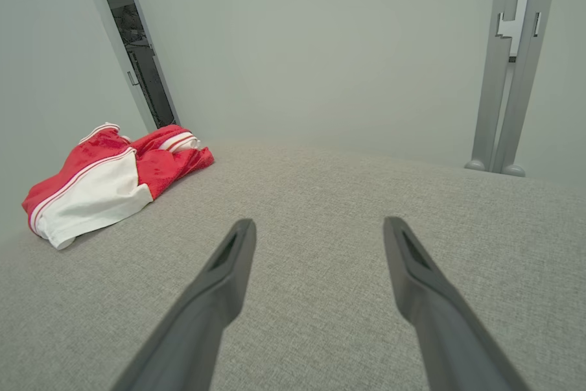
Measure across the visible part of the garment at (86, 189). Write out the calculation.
Actual size ≈ 22.6 cm
Edge pixels: (29, 227), (182, 127)
Size in the image = √((182 - 29)² + (227 - 127)²) = 183 px
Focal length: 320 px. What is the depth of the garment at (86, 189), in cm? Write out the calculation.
Depth = focal length · actual size / size in the image = 320 · 22.6 / 183 = 39.5 cm
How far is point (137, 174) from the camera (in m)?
0.41
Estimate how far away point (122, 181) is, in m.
0.39
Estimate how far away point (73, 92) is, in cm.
73.9
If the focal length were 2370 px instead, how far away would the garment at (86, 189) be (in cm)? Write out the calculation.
Depth = focal length · actual size / size in the image = 2370 · 22.6 / 183 = 292.7 cm
